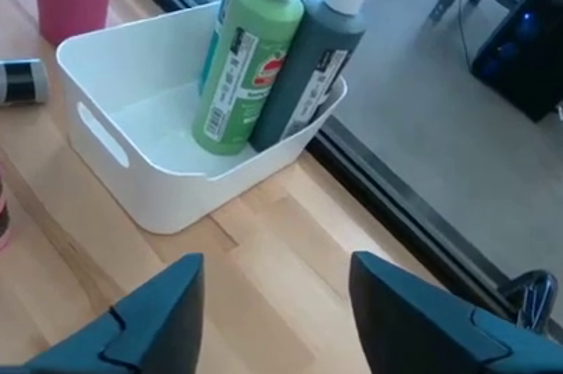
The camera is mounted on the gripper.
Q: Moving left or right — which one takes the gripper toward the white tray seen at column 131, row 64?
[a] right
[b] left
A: [b]
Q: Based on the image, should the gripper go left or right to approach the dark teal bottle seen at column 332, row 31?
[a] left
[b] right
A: [b]
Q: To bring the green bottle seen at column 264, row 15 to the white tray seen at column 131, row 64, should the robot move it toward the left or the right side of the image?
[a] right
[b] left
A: [b]
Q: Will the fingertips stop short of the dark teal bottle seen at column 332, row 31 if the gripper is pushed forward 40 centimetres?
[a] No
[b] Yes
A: [a]
